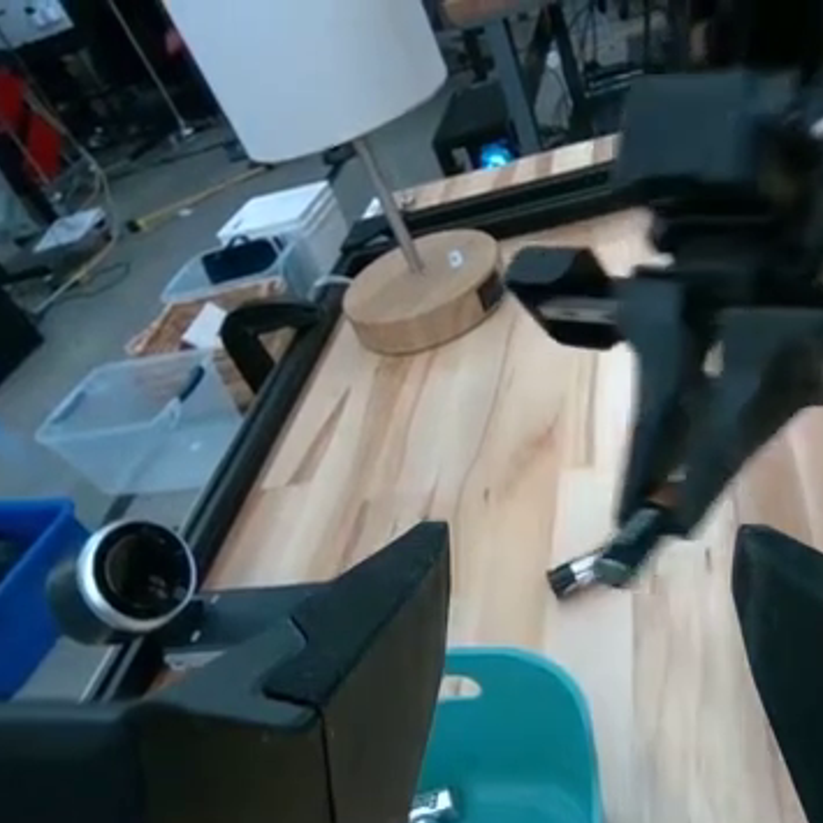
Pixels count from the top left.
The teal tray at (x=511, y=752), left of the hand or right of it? Left, no doubt.
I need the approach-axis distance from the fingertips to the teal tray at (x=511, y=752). The teal tray at (x=511, y=752): 0.14 m.
